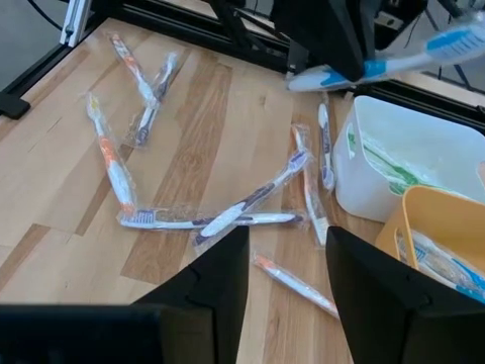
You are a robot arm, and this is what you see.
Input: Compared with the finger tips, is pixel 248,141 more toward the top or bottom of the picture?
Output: Top
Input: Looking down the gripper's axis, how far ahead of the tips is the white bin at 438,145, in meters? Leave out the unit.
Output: 0.352
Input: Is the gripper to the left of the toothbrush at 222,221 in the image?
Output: No
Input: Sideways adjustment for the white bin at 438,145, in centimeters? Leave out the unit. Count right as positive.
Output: 24.2
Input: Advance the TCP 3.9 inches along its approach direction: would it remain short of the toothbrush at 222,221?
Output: Yes
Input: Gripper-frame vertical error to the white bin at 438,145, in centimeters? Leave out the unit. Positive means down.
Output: 5.5
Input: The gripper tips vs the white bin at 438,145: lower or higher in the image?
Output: Lower
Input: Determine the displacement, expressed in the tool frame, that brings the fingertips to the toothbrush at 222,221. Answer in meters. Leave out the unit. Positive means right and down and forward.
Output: (-0.045, 0.093, 0.192)
